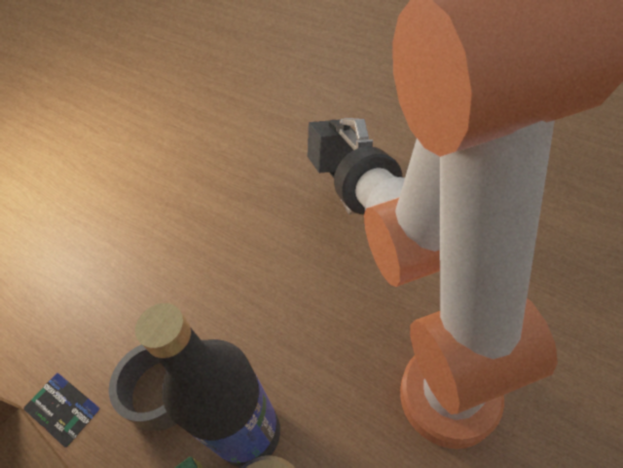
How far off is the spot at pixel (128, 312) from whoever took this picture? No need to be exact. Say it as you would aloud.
Sixty-two centimetres

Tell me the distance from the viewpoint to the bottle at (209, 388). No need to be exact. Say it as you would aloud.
Thirty-three centimetres

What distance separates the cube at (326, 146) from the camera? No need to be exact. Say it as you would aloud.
Sixty-four centimetres

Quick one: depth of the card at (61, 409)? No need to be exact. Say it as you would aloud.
Fifty-five centimetres

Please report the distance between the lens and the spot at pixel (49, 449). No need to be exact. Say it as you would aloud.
Fifty-one centimetres

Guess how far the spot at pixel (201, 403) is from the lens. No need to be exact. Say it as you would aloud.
Thirty-three centimetres

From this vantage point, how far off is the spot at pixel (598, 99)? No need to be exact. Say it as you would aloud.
Twenty-four centimetres

